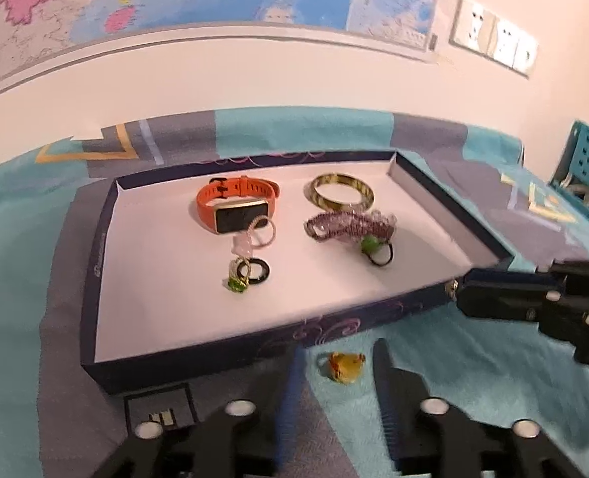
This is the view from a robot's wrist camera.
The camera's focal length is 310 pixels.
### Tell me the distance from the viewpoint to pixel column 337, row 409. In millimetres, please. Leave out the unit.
141

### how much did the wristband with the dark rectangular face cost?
i can't tell its price from the photo.

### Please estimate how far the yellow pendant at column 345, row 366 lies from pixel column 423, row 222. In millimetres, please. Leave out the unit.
180

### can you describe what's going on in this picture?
a shallow tray with a white inside and a dark rim sits on a patterned cloth in blue, grey and purple tones, holding an orange band with a dark face, a few bracelets or rings and some small trinkets. a small yellow-orange item lies on the cloth in front of the tray, between dark gripper fingers. behind it there's a pale wall or ledge with part of a colorful map-like picture and a white switch or socket panel.

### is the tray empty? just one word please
no

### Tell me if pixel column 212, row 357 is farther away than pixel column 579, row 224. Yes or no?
no

